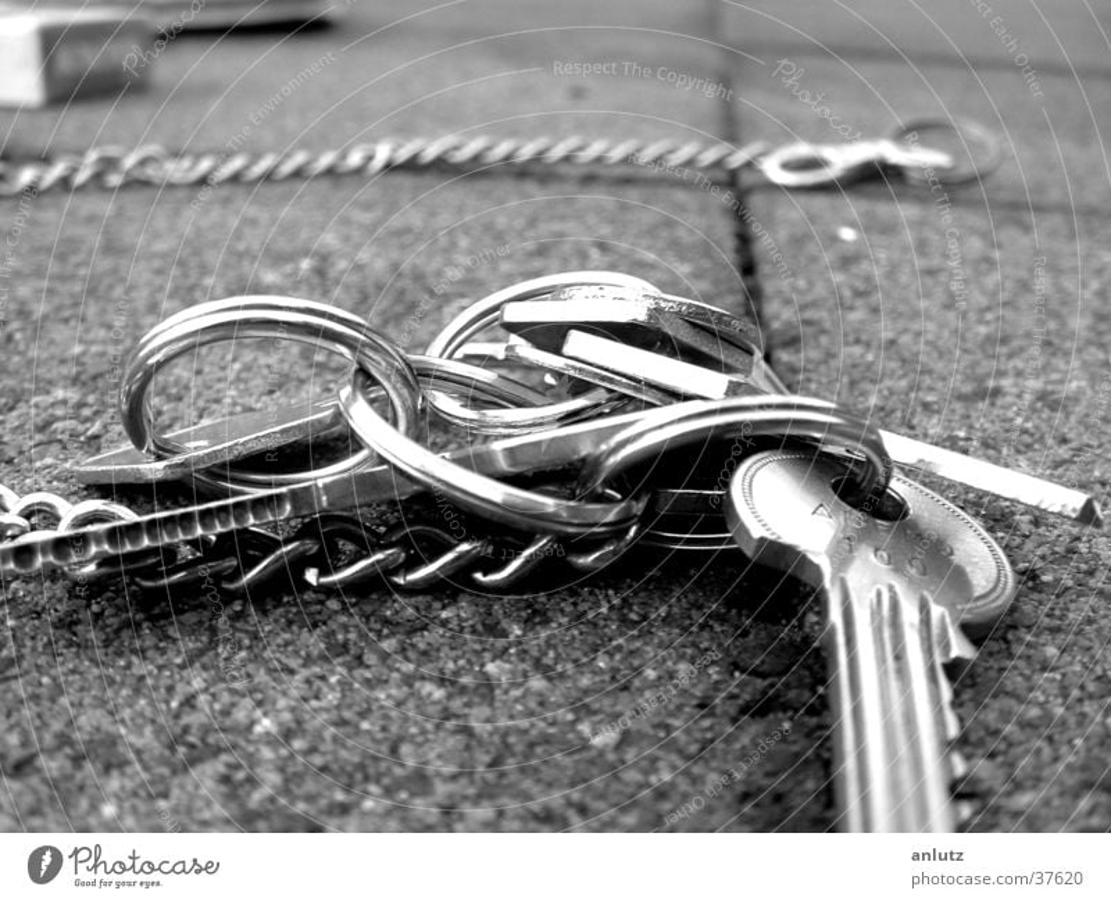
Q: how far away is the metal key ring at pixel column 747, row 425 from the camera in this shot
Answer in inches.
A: 5.6 in.
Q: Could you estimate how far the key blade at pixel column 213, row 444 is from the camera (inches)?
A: 6.2 in.
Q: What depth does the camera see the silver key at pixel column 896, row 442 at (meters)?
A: 0.156 m.
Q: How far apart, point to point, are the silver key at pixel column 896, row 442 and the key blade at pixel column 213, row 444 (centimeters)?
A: 5.9 cm.
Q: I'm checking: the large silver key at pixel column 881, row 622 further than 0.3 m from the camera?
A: No.
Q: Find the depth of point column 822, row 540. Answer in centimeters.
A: 14.4 cm.
